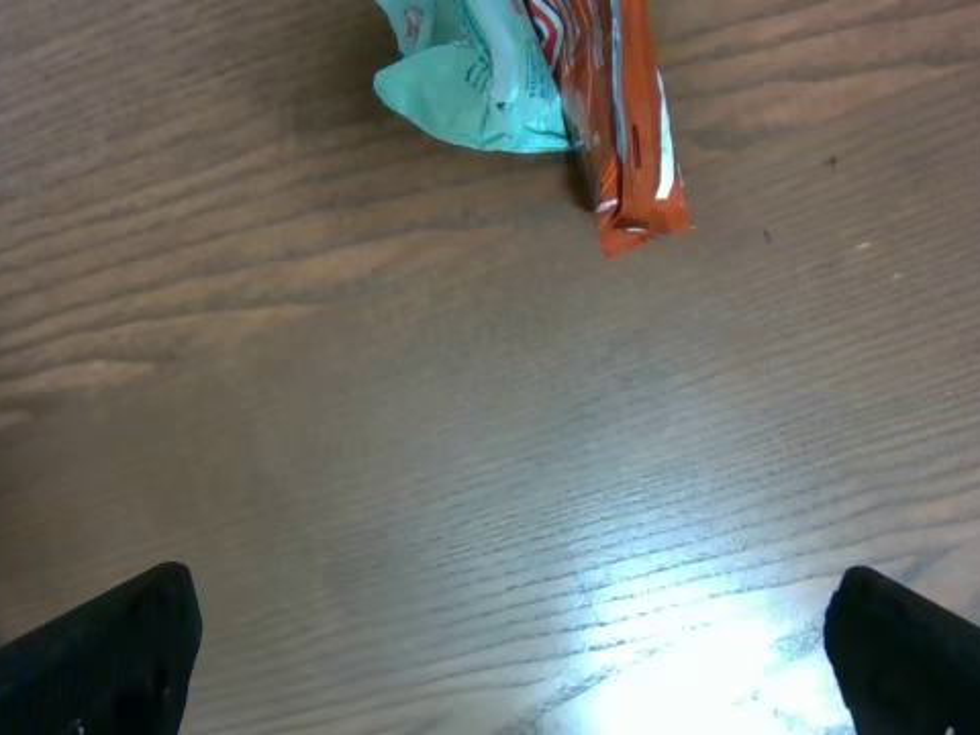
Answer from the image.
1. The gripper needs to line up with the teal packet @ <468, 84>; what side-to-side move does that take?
Left by 1.2cm
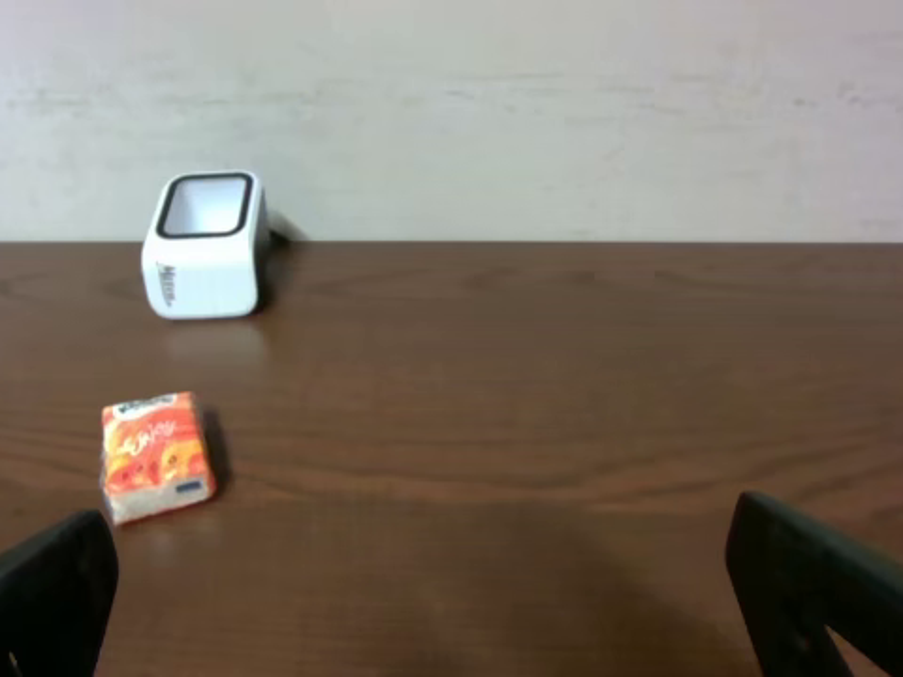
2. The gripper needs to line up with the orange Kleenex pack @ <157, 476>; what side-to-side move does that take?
Left by 12.8cm
